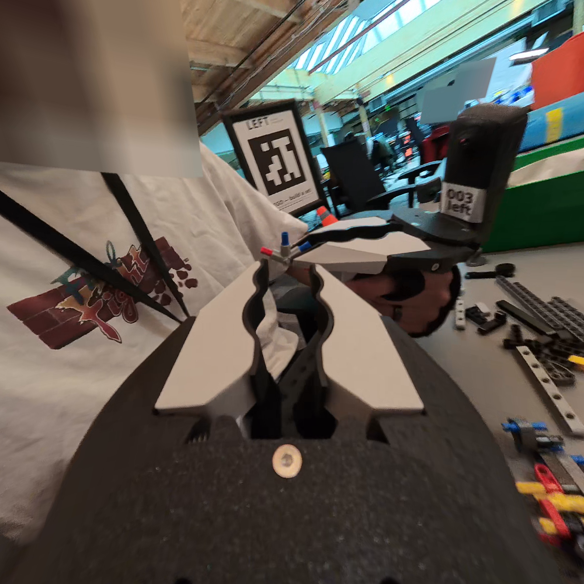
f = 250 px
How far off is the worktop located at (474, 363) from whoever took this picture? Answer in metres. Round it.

0.25 m

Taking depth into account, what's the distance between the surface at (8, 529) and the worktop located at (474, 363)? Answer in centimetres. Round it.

41 cm

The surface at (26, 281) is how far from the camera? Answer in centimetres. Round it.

20 cm

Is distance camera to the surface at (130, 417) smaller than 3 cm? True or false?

False

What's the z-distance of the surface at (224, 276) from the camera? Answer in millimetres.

345 mm

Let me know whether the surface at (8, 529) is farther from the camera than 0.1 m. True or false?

True

